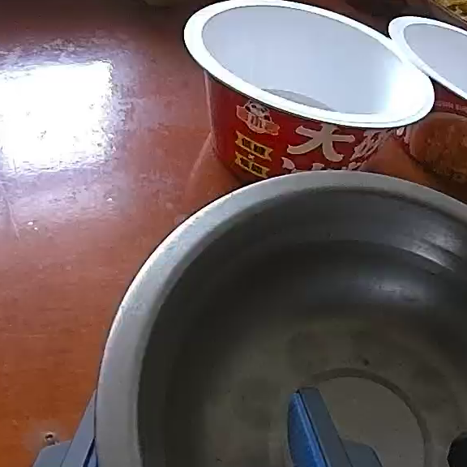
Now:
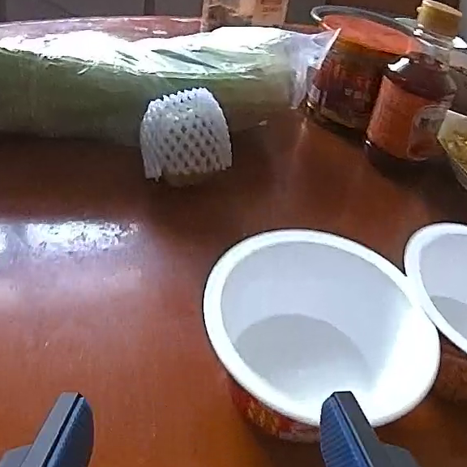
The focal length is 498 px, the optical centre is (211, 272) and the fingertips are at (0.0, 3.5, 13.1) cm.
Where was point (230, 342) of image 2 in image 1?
[215, 61]
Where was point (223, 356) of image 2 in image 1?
[209, 71]
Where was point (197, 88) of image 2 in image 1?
out of view
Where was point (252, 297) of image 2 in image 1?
[236, 40]
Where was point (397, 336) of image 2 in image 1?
[388, 89]
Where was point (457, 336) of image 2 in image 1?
[452, 86]
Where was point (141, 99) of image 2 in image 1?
out of view
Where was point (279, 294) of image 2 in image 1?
[264, 46]
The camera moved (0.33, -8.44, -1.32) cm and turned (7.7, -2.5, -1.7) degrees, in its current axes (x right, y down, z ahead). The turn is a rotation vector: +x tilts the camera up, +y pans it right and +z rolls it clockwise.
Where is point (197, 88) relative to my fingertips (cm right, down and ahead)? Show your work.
In image 1: out of view, so can't triangulate
Depth ~ 32.0 cm
Right of the camera ~ -1.0 cm
Down from the camera ~ -12.4 cm
Offset = (right, down, depth) - fingertips = (-1.0, -12.4, 32.0) - (0.0, 3.5, 13.1) = (-1.0, -15.9, 18.9) cm
Between the fingers? no
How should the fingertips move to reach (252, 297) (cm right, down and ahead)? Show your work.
In image 1: (236, 40)
Lens distortion: large, but it mostly cancels out here
With the camera's turn undone = (236, 40) rotated by (-7.7, 2.5, 1.7) degrees = (262, 118)
Shift in y = 118 - 297 = -179 px
Pixels from centre = 118 - 272 = -154 px
Depth = (focal length * move down - pixels from centre * move ahead) / shift = (498 * (-8.44) - (-154) * (-1.32)) / (-179) = (-4203.12 - 203.28) / (-179) = -4406.4 / (-179) = 24.6 cm
Right of the camera = (x - centre x) * depth / focal length = (252 - 211) * 24.6 / 498 = 2.0 cm
Down from the camera = (y - centre y) * depth / focal length = (297 - 272) * 24.6 / 498 = 1.2 cm
Offset = (right, down, depth) - fingertips = (2.0, 1.2, 24.6) - (0.0, 3.5, 13.1) = (2.0, -2.3, 11.5) cm
Between the fingers? no
